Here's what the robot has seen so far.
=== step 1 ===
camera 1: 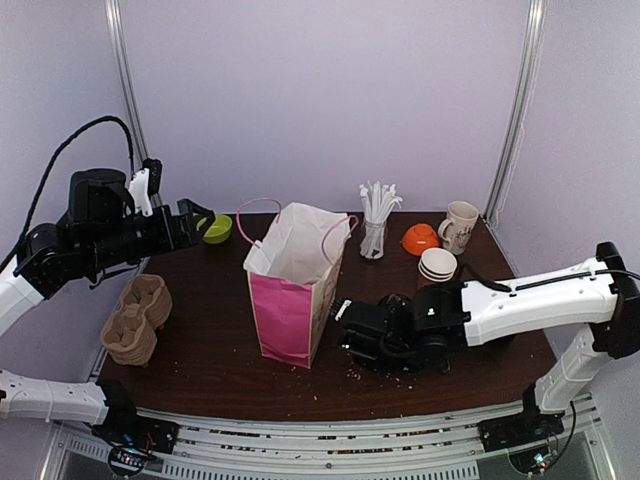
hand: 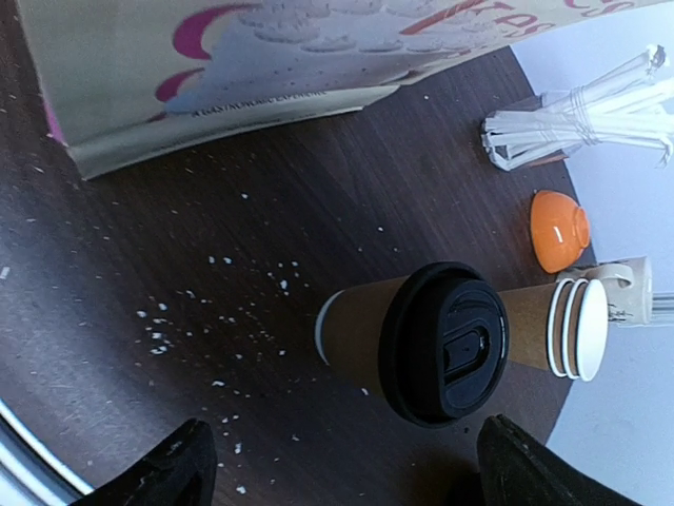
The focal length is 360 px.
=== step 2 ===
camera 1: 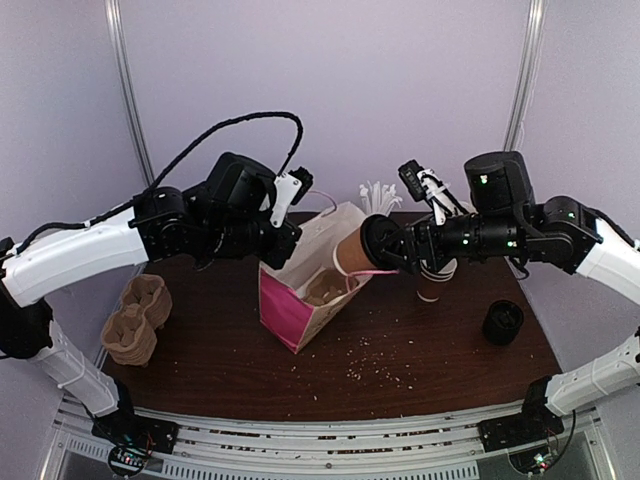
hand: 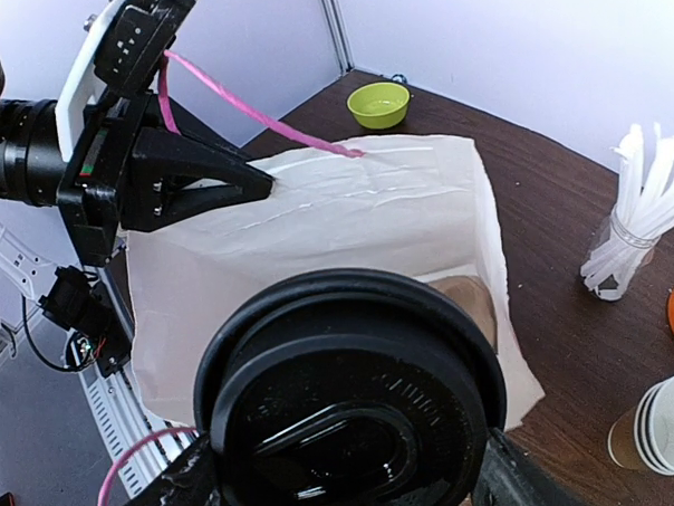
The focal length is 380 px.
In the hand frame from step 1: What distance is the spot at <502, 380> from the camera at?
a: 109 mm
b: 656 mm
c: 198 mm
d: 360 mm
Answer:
d
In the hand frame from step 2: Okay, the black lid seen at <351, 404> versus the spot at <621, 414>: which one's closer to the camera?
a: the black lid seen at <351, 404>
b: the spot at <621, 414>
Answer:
a
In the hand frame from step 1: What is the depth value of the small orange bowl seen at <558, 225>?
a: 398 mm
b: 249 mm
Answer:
a
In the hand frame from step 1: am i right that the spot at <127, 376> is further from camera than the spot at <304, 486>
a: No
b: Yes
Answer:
a
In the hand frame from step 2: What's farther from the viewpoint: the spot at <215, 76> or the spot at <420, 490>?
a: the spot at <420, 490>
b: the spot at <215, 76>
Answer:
b
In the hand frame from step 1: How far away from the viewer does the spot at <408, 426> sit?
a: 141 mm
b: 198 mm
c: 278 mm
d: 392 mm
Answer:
c
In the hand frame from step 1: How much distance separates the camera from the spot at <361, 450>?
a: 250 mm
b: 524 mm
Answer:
a
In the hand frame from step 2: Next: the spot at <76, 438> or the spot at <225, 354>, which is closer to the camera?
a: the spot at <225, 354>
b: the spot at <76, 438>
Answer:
a
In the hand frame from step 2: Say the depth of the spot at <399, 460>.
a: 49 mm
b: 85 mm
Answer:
b
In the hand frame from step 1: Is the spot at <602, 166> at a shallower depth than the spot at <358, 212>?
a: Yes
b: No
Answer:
b
